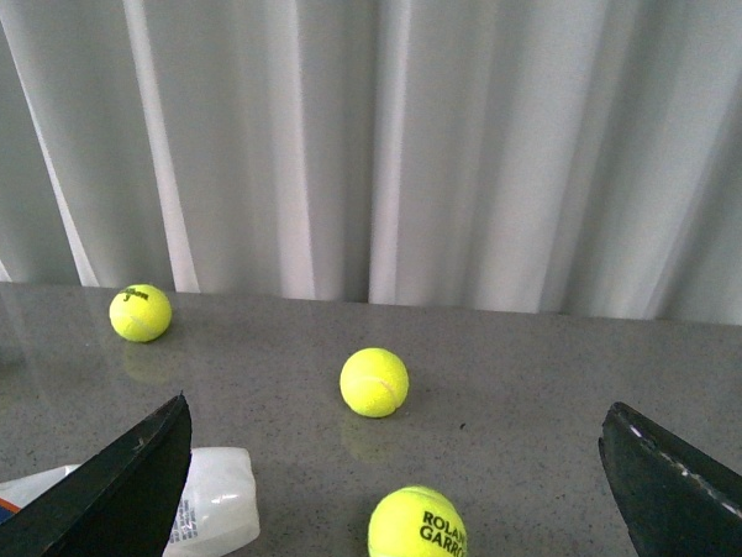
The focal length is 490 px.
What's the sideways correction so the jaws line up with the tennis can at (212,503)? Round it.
left 10 centimetres

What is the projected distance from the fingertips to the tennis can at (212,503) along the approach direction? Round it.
15 centimetres

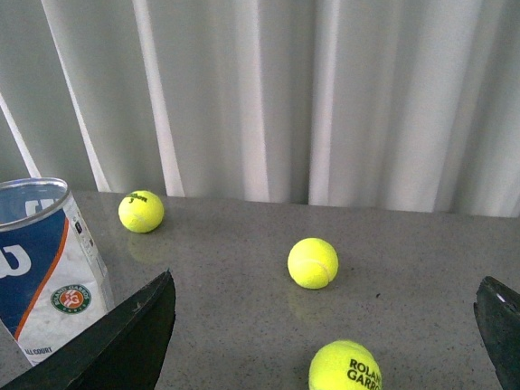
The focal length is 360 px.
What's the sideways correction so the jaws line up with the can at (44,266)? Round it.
left 19 centimetres

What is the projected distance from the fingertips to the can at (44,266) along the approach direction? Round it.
13 centimetres

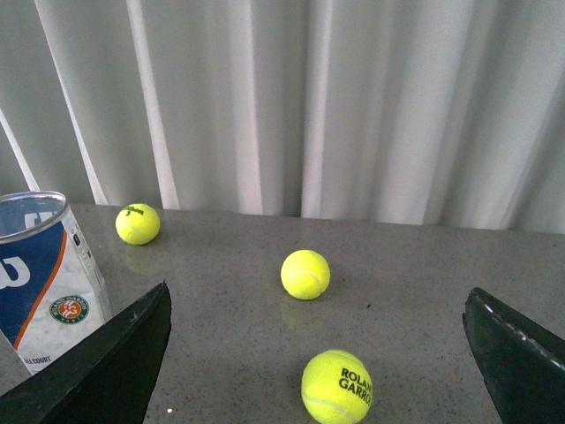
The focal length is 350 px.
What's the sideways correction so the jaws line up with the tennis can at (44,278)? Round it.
left 19 centimetres

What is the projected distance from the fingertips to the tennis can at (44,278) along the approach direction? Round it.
12 centimetres

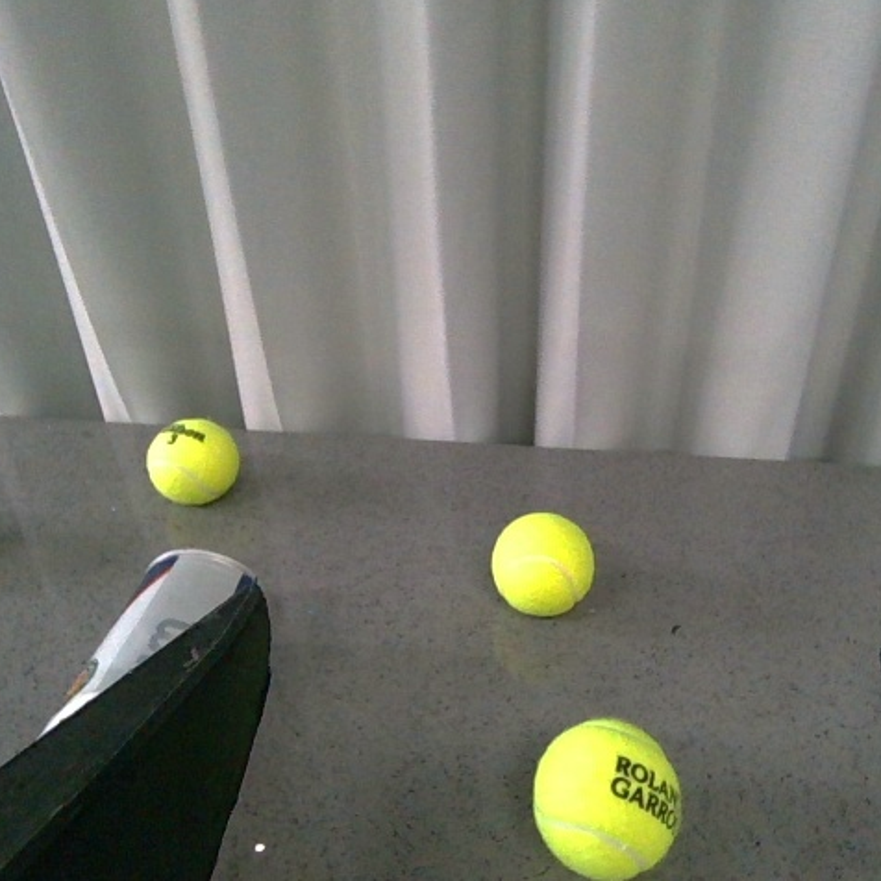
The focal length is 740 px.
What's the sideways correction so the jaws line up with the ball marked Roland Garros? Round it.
right 4 centimetres

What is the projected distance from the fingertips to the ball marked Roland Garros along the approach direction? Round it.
11 centimetres

